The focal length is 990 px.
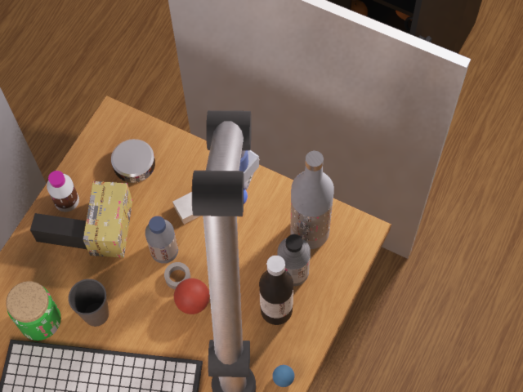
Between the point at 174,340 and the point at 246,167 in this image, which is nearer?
the point at 246,167

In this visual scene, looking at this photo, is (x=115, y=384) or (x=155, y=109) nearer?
(x=115, y=384)

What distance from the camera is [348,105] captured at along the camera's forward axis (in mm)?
2197

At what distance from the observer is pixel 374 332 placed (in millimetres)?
2643

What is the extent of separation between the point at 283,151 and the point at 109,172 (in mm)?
665

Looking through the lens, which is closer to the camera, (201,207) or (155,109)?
(201,207)

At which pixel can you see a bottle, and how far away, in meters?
[296,257], 1.778 meters

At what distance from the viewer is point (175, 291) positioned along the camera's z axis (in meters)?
1.827

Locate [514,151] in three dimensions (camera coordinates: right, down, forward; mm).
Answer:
(731, -129, 2872)

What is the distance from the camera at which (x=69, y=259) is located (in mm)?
1912

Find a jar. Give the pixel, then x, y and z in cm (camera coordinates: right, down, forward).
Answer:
(33, 310), at (-40.2, 20.2, 174.8)

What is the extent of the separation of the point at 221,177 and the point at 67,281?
2.298 ft

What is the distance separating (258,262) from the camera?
190.2cm

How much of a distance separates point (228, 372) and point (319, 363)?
263 mm

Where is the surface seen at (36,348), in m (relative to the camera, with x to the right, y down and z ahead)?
(-0.412, 0.279, 1.818)

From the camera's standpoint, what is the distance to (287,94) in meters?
2.286

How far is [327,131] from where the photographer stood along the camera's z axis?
2.345 m

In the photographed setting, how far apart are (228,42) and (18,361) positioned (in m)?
0.847

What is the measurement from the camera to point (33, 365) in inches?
71.13
